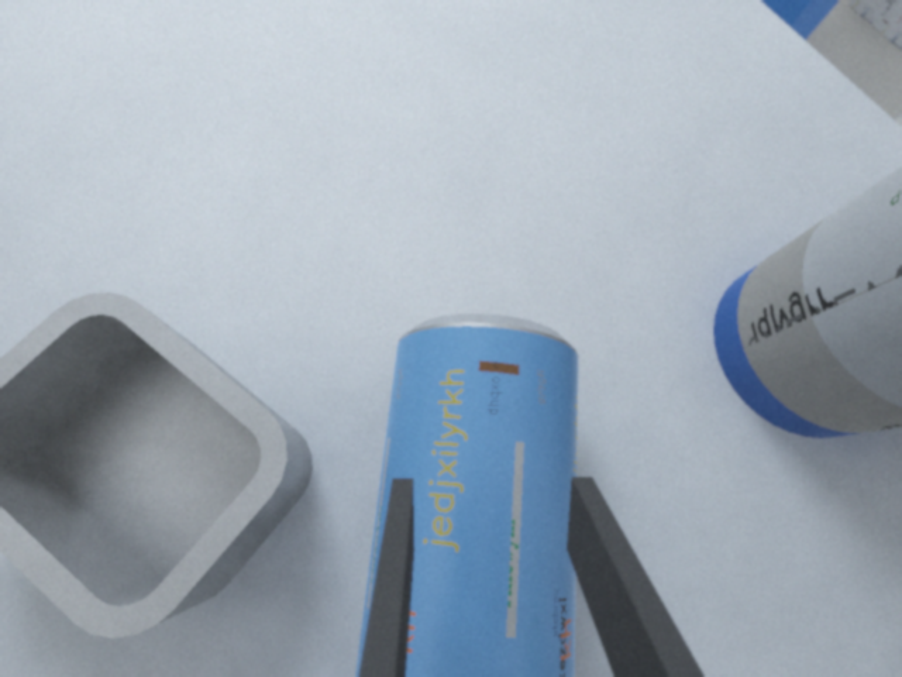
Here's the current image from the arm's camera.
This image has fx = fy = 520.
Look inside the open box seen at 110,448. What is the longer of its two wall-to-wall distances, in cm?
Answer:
6.4 cm
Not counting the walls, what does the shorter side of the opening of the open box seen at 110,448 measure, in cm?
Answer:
4.8 cm
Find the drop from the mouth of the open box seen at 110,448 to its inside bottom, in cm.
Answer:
3.1 cm
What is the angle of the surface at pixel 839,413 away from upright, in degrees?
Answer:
0°
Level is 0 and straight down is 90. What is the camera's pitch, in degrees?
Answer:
72°
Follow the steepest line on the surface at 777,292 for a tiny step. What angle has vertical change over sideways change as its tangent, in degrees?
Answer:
90°
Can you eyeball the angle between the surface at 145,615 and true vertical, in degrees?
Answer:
90°
